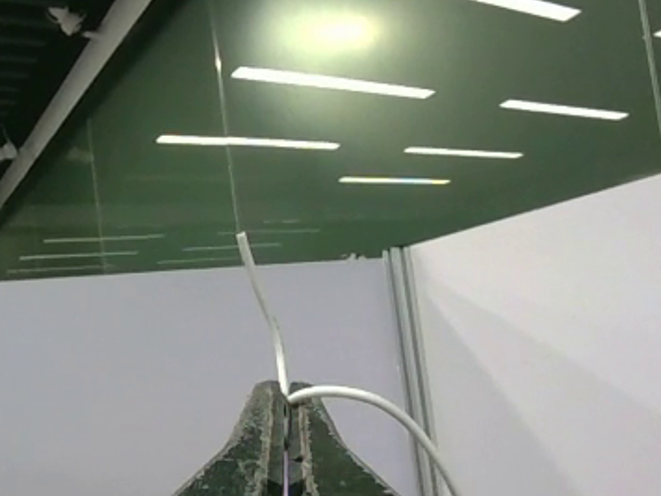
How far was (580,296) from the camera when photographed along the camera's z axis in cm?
86.0

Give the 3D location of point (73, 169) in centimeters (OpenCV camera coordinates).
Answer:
(-104.4, -31.4, 293.3)

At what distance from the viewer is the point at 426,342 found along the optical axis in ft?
3.521

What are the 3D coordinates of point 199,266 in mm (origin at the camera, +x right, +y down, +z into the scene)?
(-377, 55, 2074)

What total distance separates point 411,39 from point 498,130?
0.265m

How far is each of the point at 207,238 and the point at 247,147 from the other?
1.068 ft

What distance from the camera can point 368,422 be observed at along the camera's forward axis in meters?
1.040

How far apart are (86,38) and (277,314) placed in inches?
70.35

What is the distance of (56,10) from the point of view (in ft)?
7.603

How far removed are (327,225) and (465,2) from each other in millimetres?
559

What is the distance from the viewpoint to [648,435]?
80.0 cm

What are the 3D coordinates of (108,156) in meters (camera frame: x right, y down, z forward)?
(-0.791, -0.321, 2.586)

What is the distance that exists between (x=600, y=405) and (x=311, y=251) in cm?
90.2

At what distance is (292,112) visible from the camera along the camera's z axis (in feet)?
5.472

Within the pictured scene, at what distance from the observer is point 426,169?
53.07 inches

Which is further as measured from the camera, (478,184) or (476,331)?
(478,184)

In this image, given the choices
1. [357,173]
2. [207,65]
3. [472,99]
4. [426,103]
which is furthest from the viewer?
[207,65]

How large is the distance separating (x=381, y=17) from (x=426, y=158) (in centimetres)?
28.5

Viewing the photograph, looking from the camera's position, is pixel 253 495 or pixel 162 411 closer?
pixel 253 495

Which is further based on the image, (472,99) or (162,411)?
(472,99)

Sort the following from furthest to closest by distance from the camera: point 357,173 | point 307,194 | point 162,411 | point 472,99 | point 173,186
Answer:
point 173,186, point 307,194, point 357,173, point 472,99, point 162,411

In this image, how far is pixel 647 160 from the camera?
39.02 inches

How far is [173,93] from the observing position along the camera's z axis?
2121 millimetres
